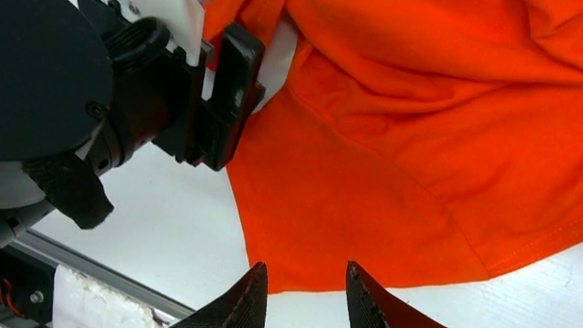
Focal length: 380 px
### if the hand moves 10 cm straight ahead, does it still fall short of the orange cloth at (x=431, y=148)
yep

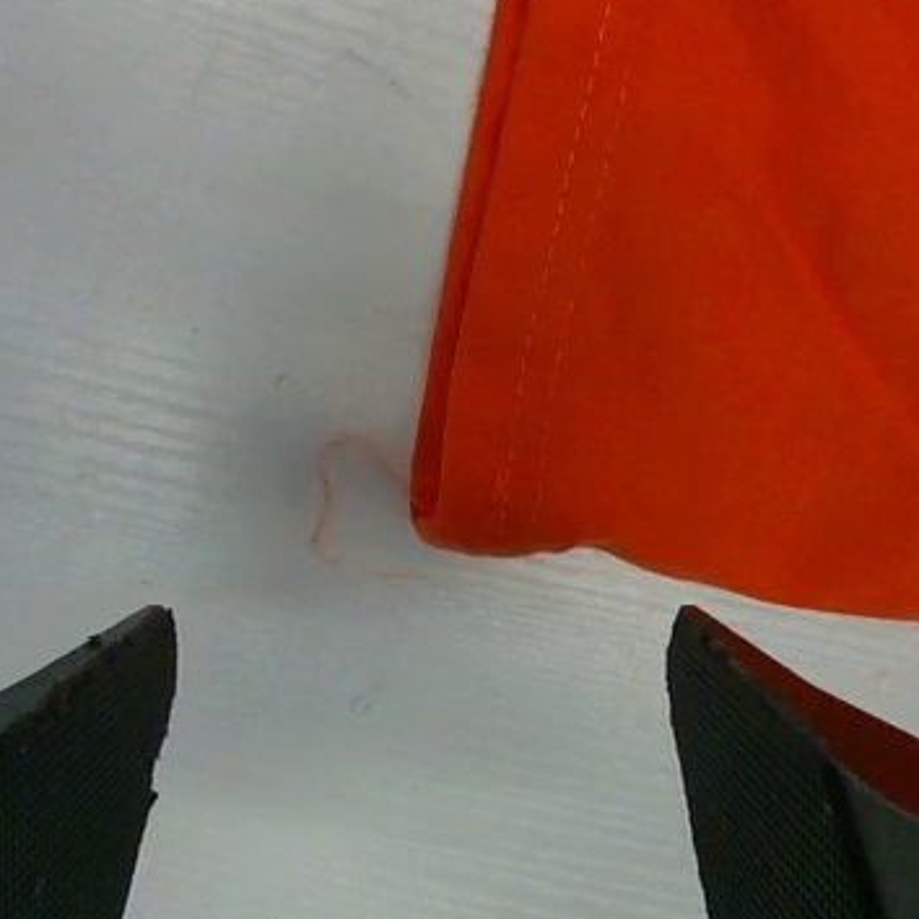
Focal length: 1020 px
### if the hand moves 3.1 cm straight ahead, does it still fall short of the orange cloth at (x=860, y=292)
yep

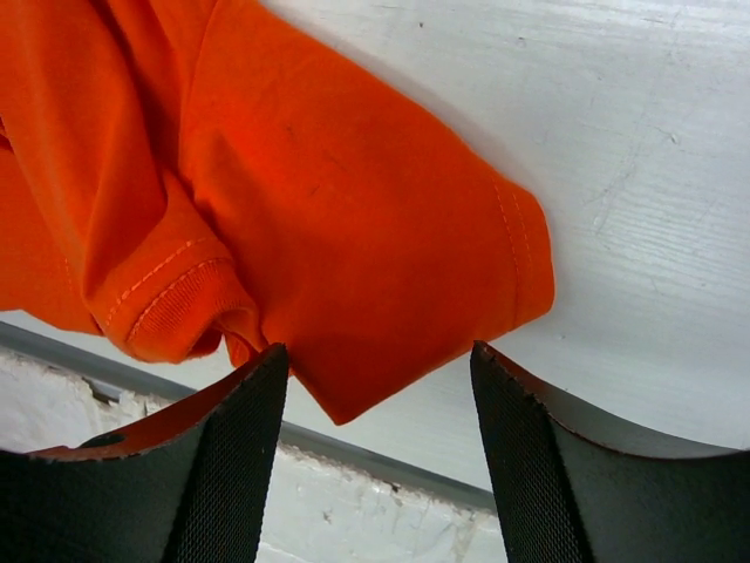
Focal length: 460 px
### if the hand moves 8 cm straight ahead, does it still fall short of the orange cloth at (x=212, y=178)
nope

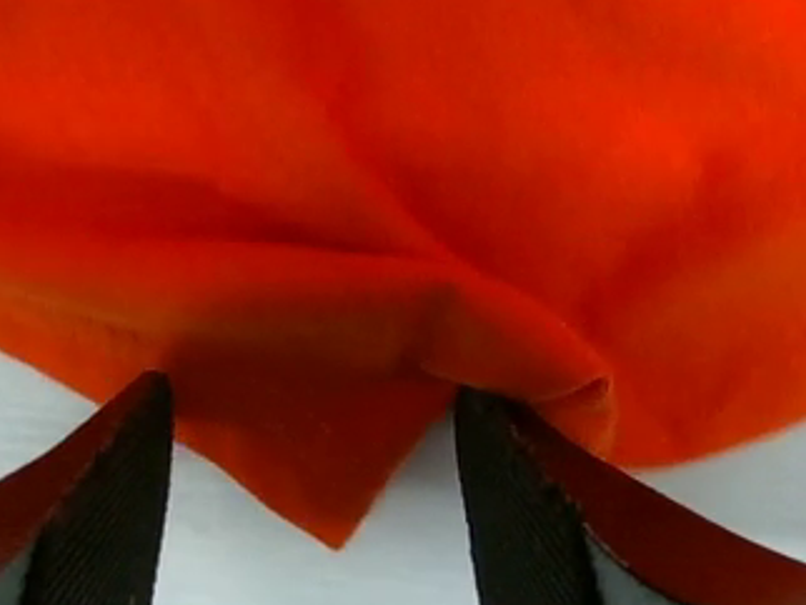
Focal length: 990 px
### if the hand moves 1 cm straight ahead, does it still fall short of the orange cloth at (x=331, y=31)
yep

